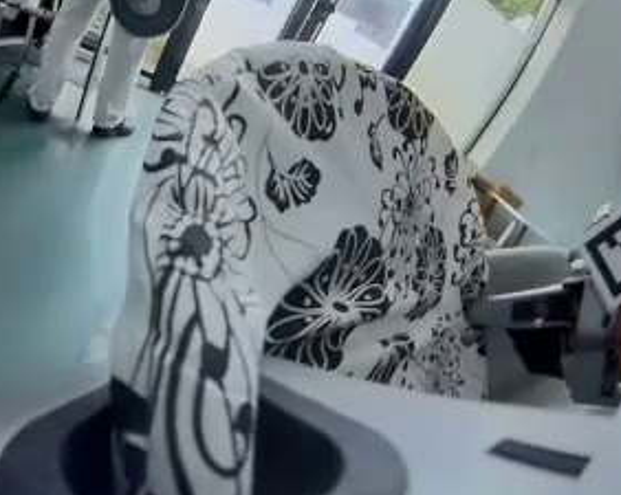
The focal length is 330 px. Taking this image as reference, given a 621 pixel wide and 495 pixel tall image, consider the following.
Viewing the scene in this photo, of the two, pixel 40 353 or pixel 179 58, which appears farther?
pixel 179 58

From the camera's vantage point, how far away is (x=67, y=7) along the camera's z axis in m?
0.862

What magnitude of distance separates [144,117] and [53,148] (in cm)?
82.0

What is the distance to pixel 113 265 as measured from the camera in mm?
885

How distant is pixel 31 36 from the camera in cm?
120.4

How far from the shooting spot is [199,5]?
6.250 ft

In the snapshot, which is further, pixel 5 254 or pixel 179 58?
pixel 179 58

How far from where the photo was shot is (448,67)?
249.5 centimetres

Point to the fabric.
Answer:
(190, 375)

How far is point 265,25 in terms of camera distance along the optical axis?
83.13 inches

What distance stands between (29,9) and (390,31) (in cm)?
245.2

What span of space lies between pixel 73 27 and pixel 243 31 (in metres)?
1.469

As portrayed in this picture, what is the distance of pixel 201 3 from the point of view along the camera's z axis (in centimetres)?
190.4

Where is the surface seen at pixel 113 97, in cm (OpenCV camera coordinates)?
(-87.0, -68.2, 121.9)

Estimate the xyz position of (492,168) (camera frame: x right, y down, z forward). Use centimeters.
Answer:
(151.3, -58.7, 271.7)

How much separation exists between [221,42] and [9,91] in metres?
1.573

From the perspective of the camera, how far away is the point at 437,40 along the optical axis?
2365mm
